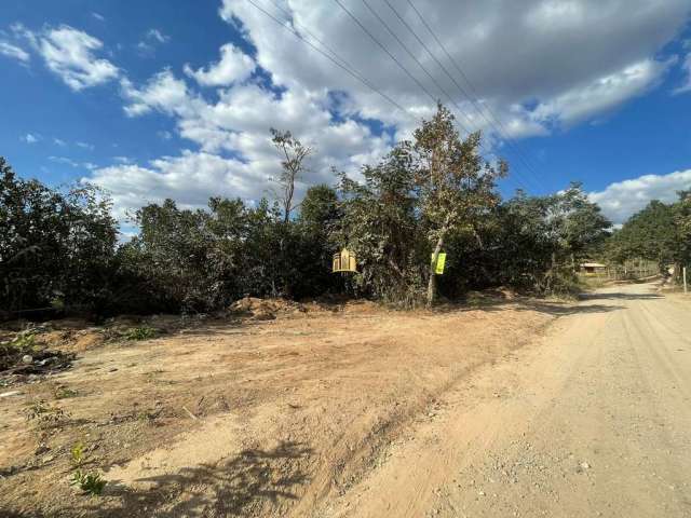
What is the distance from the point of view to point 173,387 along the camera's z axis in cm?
475

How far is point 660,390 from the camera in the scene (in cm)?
523

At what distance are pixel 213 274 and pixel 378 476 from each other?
11.6 meters

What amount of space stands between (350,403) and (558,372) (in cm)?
382

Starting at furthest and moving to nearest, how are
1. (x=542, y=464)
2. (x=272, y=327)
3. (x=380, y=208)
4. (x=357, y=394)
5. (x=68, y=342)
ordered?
(x=380, y=208) > (x=272, y=327) > (x=68, y=342) > (x=357, y=394) > (x=542, y=464)

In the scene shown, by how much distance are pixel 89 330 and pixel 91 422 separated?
19.8 ft

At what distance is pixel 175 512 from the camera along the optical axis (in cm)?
254

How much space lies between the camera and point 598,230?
3475 centimetres

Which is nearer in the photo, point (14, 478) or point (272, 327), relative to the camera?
point (14, 478)

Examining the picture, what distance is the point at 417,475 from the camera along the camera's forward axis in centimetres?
318

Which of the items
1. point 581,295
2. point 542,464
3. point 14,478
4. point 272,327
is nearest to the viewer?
point 14,478

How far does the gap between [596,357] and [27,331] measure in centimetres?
1158

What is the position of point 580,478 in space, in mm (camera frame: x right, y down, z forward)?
(1975, 1848, 3096)

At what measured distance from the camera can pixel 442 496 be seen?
114 inches

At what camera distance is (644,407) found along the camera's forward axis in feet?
15.0

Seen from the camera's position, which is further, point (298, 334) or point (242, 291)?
point (242, 291)

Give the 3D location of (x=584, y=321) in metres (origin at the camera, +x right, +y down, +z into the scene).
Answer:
(7.77, 2.02, 11.95)

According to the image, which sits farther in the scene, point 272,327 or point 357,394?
point 272,327

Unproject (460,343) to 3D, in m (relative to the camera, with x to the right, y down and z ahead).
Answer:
(2.47, 1.82, 7.90)

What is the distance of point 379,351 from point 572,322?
807 cm

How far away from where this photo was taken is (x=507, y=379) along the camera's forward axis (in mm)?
5715

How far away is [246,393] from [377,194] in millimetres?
10476

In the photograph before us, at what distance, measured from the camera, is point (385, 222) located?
13.8 metres
